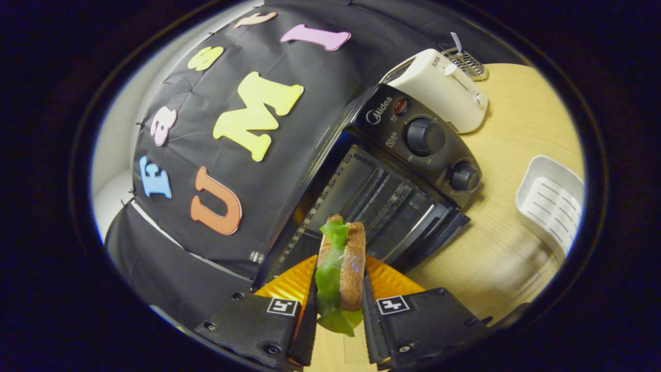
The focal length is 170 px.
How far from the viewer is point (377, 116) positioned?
4.36 inches

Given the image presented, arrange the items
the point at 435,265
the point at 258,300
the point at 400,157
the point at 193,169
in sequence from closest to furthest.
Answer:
1. the point at 258,300
2. the point at 400,157
3. the point at 435,265
4. the point at 193,169

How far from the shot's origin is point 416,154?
12.6 centimetres

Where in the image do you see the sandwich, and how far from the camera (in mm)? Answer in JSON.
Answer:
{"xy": [341, 271], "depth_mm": 97}

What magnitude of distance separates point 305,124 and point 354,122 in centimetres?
48.3

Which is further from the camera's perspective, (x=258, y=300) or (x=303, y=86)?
(x=303, y=86)

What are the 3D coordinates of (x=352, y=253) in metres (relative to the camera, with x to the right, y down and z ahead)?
(0.014, 0.051, 0.108)

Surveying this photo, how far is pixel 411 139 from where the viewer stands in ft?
0.390

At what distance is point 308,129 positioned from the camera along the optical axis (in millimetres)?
543

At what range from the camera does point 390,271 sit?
0.098 metres

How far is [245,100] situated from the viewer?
1.621 feet

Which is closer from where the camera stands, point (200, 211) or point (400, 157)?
point (400, 157)

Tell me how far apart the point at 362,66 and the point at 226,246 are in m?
1.097

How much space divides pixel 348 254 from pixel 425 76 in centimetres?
27.8

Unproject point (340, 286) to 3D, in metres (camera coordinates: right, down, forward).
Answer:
(0.005, 0.071, 0.090)

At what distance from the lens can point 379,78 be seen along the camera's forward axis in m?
0.457

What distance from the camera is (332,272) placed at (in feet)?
0.319

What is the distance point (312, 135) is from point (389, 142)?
47.8cm
